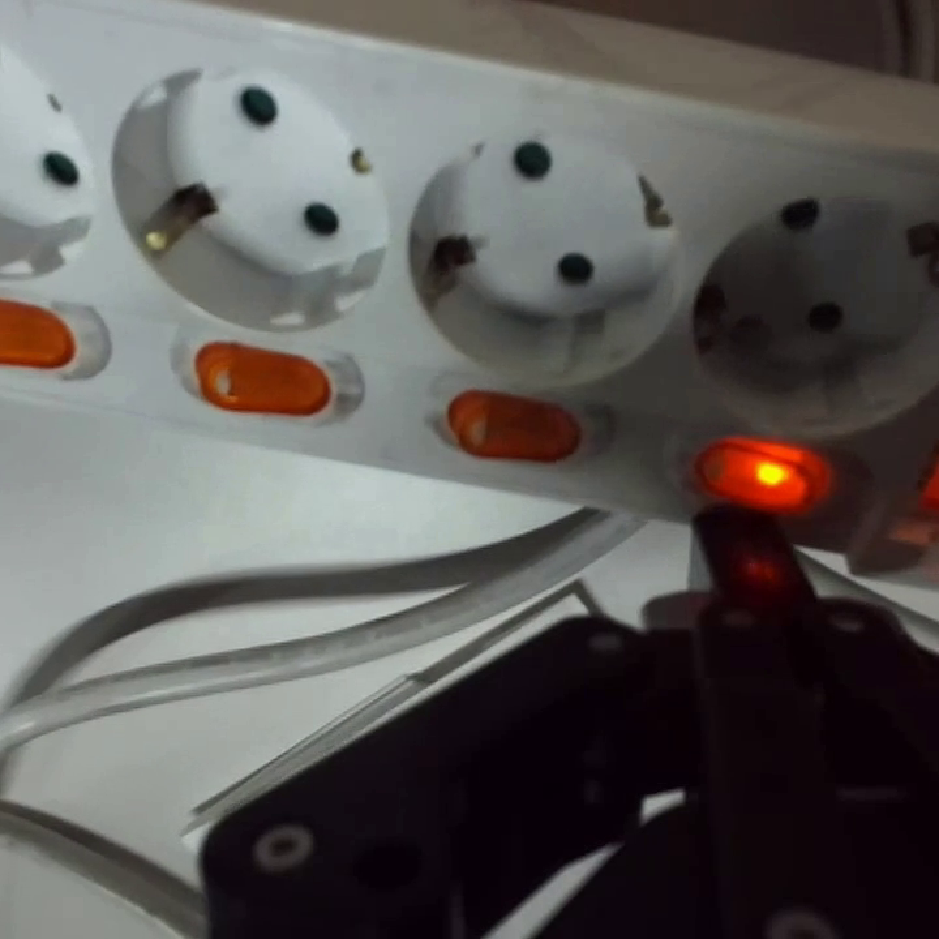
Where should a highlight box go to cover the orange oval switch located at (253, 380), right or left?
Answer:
Left.
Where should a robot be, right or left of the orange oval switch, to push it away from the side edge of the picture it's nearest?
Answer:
Left.
